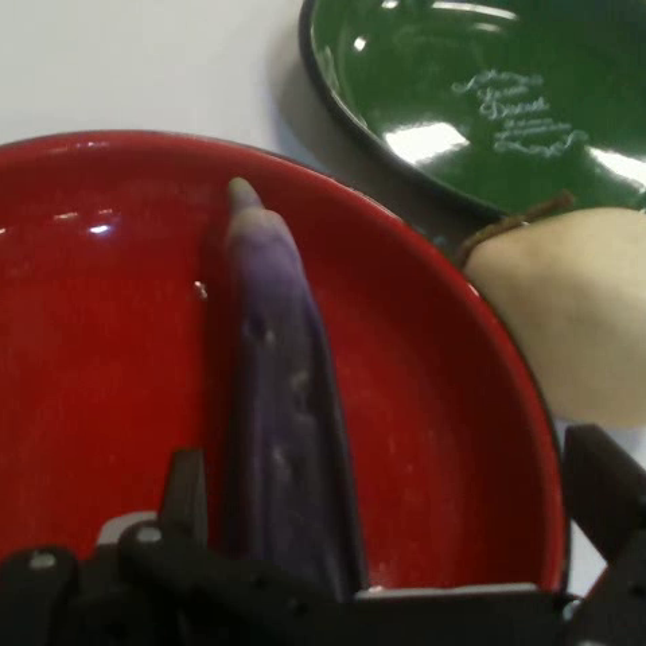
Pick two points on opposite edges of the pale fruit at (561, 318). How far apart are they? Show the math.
True size ~ 7.0 cm
Opposite edges: (561, 216), (561, 415)
Size in pixels = 415 - 216 = 199 px
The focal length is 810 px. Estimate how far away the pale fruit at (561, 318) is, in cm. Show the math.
Depth = focal length * true size / size in pixels = 810 * 7.0 / 199 = 28.5 cm
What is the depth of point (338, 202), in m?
0.306
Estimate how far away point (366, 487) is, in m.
0.270
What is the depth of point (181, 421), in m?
0.275
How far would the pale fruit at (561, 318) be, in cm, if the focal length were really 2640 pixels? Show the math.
Depth = focal length * true size / size in pixels = 2640 * 7.0 / 199 = 92.9 cm
